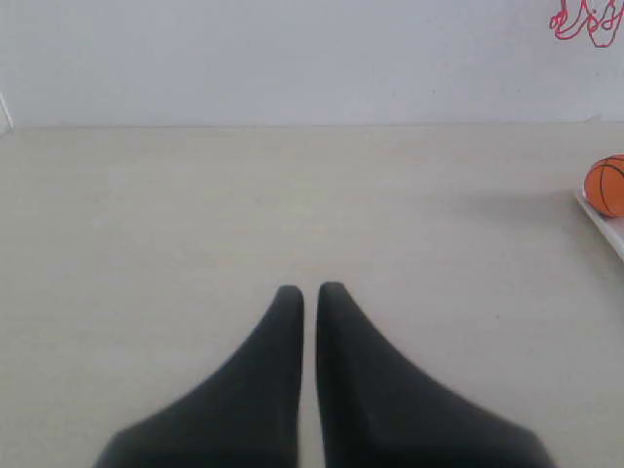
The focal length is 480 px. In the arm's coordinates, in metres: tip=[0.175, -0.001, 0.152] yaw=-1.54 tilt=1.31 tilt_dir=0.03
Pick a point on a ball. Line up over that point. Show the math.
Ball: at (606, 185)
Spot straight below the gripper: below the picture
Error right in the picture ≈ 0.273 m
Error up in the picture ≈ 0.301 m
Picture right, in the arm's axes = (cos(yaw), sin(yaw)) = (cos(-1.54), sin(-1.54)) = (0.031, -1.000)
Picture up, in the arm's axes = (-sin(yaw), cos(yaw)) = (1.000, 0.031)
Move = error right × picture right + error up × picture up = 0.273 × (0.031, -1.000) + 0.301 × (1.000, 0.031) = (0.309, -0.264) m
New position = tip + move = (0.175, -0.001) + (0.309, -0.264) = (0.484, -0.265) m
Distance to move = √(0.309² + (-0.264)²) = 0.406 m
Already lined up (within 0.02 m)? 0.406 ≥ 0.02, so no
